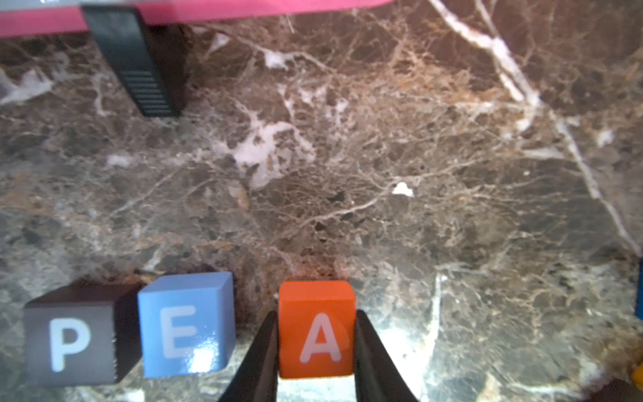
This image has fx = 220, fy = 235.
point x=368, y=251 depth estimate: 10.0cm
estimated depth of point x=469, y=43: 9.9cm
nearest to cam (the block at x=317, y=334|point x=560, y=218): The block at x=317, y=334
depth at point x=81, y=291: 8.6cm
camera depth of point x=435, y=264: 10.3cm
